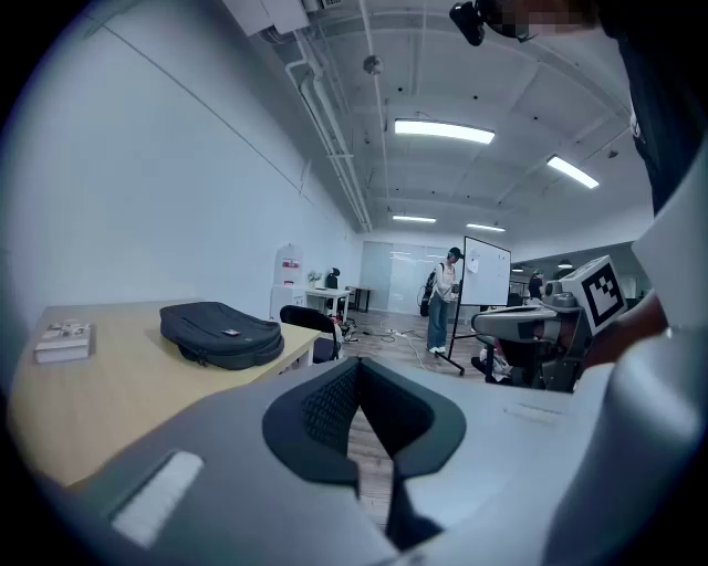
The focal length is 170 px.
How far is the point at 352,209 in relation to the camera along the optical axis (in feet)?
14.07

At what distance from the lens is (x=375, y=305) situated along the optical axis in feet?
15.58

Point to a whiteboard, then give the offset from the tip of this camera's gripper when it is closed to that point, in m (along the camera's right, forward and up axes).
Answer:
(487, 265), offset (1.720, 1.752, 0.238)

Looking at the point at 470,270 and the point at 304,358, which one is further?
the point at 470,270

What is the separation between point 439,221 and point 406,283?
6.816 feet

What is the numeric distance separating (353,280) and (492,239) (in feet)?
14.55

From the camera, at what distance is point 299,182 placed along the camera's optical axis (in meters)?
1.90

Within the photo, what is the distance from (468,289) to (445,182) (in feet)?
9.05

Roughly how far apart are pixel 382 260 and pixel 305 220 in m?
2.92

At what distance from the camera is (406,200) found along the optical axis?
4074mm

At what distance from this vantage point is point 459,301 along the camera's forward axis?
1.82 meters

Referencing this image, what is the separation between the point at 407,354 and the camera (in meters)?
2.16

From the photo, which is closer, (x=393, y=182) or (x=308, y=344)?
(x=308, y=344)

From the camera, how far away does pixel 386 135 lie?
2.23 metres

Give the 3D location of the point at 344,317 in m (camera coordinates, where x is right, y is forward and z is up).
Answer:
(-0.197, 2.996, -0.693)

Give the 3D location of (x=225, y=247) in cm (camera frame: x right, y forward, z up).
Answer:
(-100.8, 109.4, 25.5)

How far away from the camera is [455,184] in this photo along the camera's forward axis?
10.316ft

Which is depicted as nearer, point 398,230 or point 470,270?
point 470,270
